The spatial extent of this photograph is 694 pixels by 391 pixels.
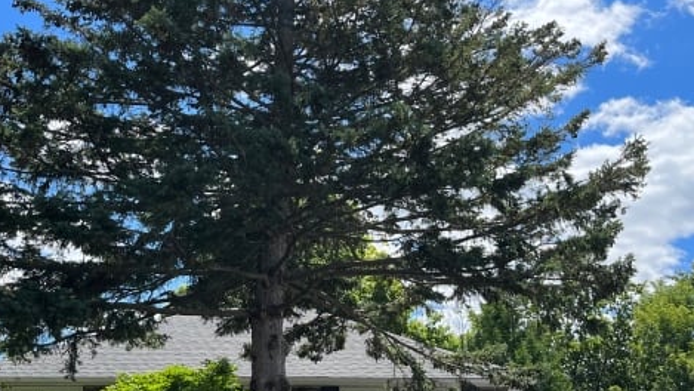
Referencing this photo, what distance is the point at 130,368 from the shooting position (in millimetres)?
17656

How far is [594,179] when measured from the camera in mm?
11733

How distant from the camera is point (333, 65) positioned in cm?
1250

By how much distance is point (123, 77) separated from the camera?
11.2 metres

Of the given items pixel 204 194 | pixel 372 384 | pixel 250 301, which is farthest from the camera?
pixel 372 384

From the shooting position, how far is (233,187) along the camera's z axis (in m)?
11.1

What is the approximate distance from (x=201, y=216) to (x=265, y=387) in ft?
10.1

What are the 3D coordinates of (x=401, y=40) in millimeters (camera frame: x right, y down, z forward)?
(767, -2181, 11977)

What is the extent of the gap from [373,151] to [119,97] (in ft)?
12.1

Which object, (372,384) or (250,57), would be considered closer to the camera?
(250,57)

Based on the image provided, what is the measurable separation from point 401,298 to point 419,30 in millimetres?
4345

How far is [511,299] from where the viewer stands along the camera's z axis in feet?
40.5

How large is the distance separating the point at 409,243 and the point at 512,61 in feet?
9.78

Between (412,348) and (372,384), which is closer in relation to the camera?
(412,348)

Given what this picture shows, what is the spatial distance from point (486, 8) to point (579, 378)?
101 ft

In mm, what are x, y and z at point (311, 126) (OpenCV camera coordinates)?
(-466, -898, 11037)

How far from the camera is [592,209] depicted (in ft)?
38.5

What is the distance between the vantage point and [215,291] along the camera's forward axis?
12040 mm

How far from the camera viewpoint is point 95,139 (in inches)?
457

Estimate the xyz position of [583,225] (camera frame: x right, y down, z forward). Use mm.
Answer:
(3199, 407, 11698)

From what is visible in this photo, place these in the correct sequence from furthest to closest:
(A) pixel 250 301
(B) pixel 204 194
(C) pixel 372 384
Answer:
(C) pixel 372 384
(A) pixel 250 301
(B) pixel 204 194

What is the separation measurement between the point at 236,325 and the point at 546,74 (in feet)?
20.5
